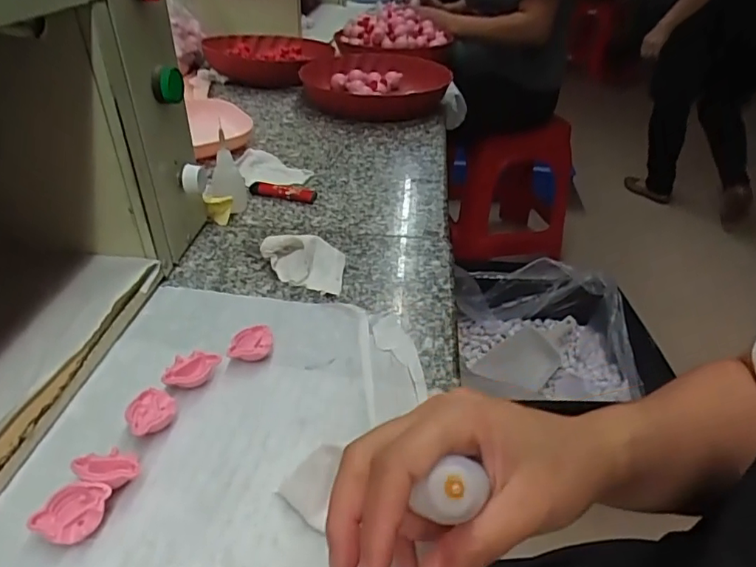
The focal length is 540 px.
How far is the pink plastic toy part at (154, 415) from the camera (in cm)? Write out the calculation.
Edge pixels: (125, 412), (176, 412)
True size ≈ 3.2 cm
Size in pixels = 176 - 125 = 51 px
Distance from the camera = focal length * true size / size in pixels = 540 * 3.2 / 51 = 33.9 cm
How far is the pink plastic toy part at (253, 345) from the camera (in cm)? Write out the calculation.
Edge pixels: (228, 346), (273, 346)
True size ≈ 3.2 cm
Size in pixels = 273 - 228 = 45 px
Distance from the camera = focal length * true size / size in pixels = 540 * 3.2 / 45 = 38.4 cm
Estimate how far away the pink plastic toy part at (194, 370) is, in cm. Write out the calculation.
Edge pixels: (162, 382), (221, 357)
True size ≈ 4.3 cm
Size in pixels = sqrt((221 - 162)^2 + (382 - 357)^2) = 64 px
Distance from the camera = focal length * true size / size in pixels = 540 * 4.3 / 64 = 36.3 cm
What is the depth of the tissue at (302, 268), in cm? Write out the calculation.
Edge pixels: (260, 249), (344, 271)
True size ≈ 7.4 cm
Size in pixels = sqrt((344 - 260)^2 + (271 - 249)^2) = 87 px
Distance from the camera = focal length * true size / size in pixels = 540 * 7.4 / 87 = 45.9 cm
